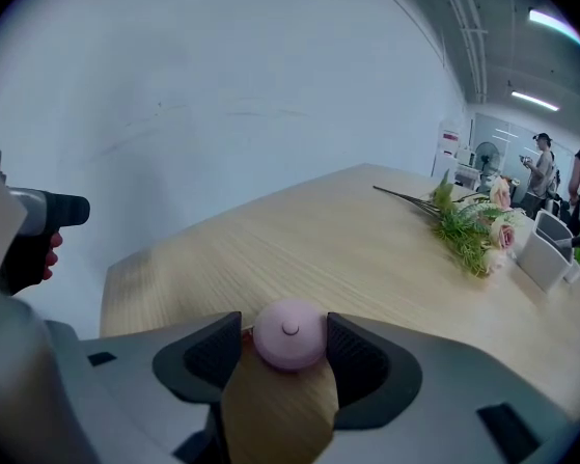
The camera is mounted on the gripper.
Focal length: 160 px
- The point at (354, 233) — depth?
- Approximately 0.215 m
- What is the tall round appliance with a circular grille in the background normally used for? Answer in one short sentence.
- It is a fan, used to move air and keep people cool.
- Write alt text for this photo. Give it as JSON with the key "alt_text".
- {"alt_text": "Wide-angle view from a gripper with a round pink object between its black-tipped fingers, over a light wooden table with flowers on it and people in the background."}
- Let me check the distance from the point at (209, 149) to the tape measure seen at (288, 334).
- Approximately 0.519 m
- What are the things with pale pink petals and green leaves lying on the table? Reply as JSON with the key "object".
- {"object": "flowers"}
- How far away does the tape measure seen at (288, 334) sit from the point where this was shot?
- Approximately 0.087 m
